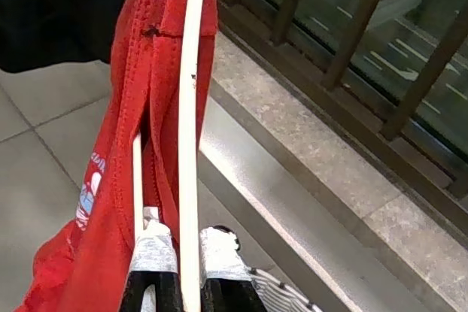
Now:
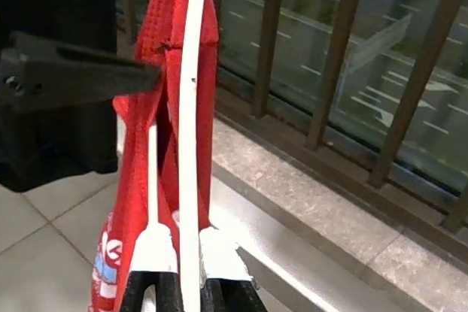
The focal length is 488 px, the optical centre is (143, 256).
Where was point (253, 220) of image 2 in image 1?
[250, 158]
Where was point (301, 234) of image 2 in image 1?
[299, 178]
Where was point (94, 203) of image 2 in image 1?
[83, 115]
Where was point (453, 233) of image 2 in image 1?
[457, 199]
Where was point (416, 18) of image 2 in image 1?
out of view
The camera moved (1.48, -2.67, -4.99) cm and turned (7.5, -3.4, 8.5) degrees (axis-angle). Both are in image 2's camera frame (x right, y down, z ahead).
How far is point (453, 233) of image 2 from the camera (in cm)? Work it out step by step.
Same point in image 1: (457, 199)
Lens distortion: small
Without the rotation = (457, 199) rotated by (-7.5, 3.4, -8.5) degrees = (487, 213)
Parallax in x = 487 − 453 = 34 px
Pixels from centre = 487 − 143 = 344 px
Depth = (focal length × move right − pixels from centre × move ahead) / parallax = (488 × 1.48 − 344 × (-4.99)) / 34 = (722.24 − (-1716.56)) / 34 = 2438.8 / 34 = 71.7 cm
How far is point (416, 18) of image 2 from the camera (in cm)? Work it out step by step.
Same point in image 1: out of view, so can't triangulate
Estimated depth ≈ 64.4 cm
